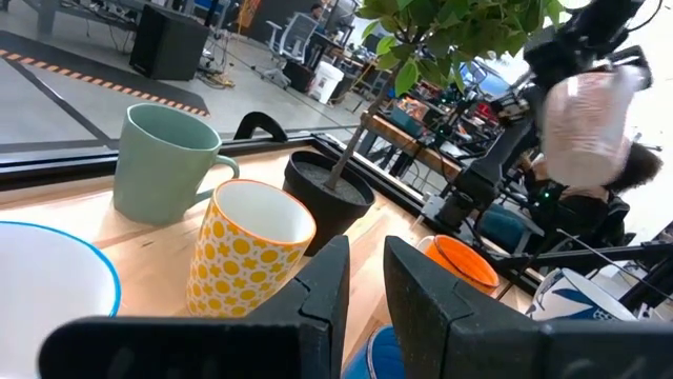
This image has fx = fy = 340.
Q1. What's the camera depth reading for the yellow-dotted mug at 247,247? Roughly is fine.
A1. ~24 cm.

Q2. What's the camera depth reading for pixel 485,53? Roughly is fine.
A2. ~33 cm.

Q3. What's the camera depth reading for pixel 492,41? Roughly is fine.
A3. ~31 cm.

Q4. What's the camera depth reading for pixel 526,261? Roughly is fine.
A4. ~64 cm.

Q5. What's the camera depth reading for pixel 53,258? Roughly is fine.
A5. ~15 cm.

